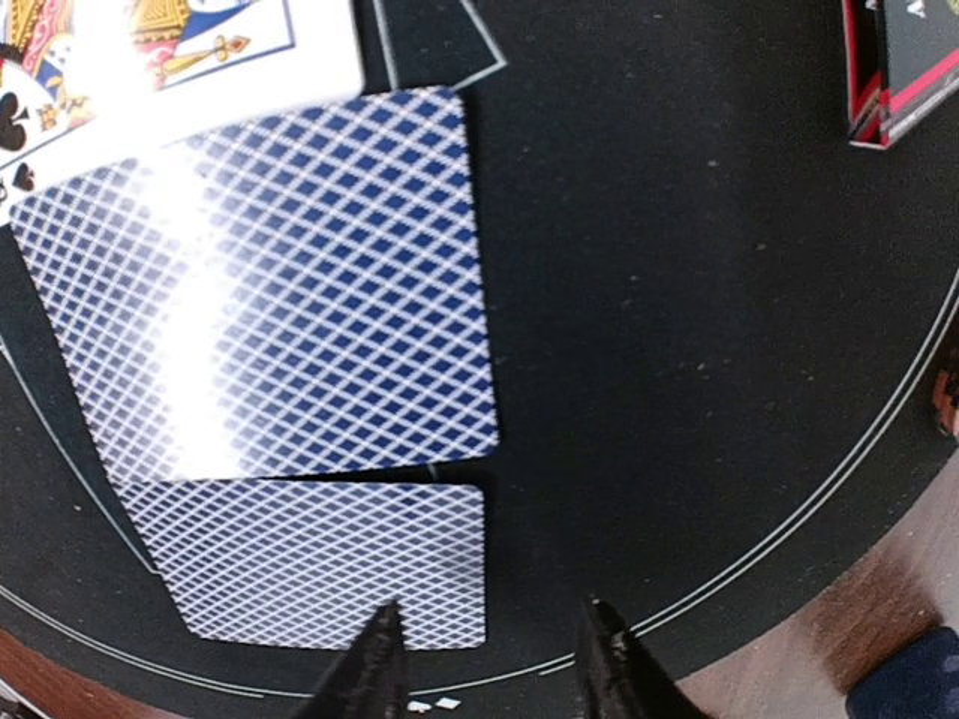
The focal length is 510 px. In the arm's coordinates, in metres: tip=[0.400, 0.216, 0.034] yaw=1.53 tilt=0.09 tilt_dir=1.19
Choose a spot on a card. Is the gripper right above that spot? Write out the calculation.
Card: at (261, 288)
Where the gripper would land: (487, 566)
Offset right in the image ≈ -0.035 m
Offset up in the image ≈ 0.068 m
Image right, in the arm's axes = (cos(yaw), sin(yaw)) = (cos(1.53), sin(1.53)) = (0.041, 0.999)
Image up, in the arm's axes = (-sin(yaw), cos(yaw)) = (-0.999, 0.041)
Move = offset right × image right + offset up × image up = -0.035 × (0.041, 0.999) + 0.068 × (-0.999, 0.041) = (-0.069, -0.032) m
Goal = tip + move = (0.400, 0.216) + (-0.069, -0.032) = (0.331, 0.184) m
Distance to move = √((-0.069)² + (-0.032)²) = 0.076 m
Lined up (within 0.02 m)? 0.076 ≥ 0.02, so no
